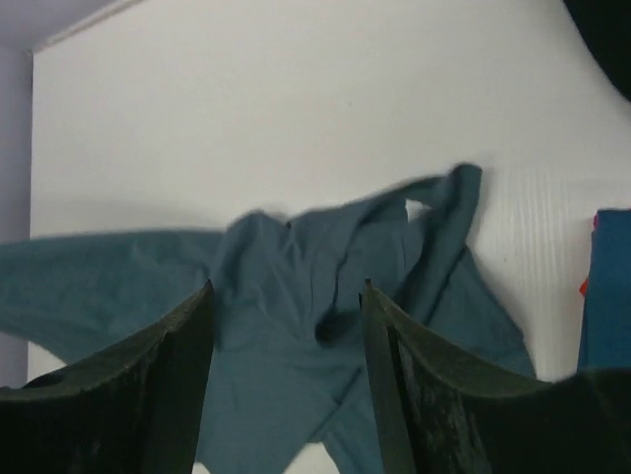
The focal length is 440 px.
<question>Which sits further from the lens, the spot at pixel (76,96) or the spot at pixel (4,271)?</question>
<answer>spot at pixel (76,96)</answer>
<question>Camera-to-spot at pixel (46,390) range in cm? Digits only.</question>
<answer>6.2</answer>
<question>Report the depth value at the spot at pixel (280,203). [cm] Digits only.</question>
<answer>45.6</answer>
